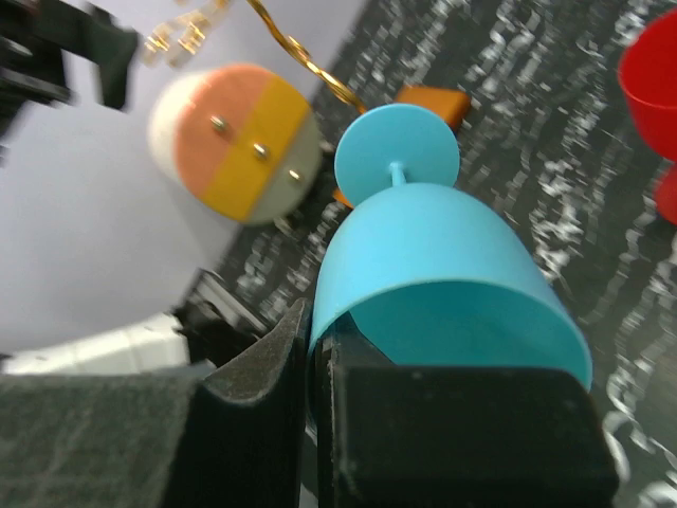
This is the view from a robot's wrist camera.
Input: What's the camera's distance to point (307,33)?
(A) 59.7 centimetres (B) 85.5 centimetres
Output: B
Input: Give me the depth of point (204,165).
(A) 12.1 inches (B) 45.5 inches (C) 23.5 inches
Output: C
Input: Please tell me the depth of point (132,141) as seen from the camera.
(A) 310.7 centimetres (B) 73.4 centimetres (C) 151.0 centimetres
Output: B
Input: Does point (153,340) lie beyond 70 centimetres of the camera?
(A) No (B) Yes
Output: A
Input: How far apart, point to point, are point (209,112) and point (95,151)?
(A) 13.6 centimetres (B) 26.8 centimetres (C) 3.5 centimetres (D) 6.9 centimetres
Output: B
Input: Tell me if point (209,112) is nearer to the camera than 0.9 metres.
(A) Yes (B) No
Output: A
